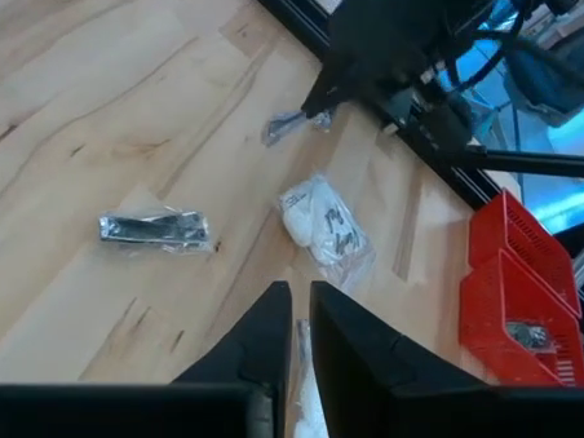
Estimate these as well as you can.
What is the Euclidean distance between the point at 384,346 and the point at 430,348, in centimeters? 38.1 centimeters
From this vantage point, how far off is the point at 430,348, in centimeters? 41.5 centimeters
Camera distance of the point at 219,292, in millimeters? 294 millimeters
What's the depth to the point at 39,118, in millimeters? 266 millimeters
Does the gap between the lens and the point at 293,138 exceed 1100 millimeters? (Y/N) N
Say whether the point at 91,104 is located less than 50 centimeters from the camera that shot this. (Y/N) Y
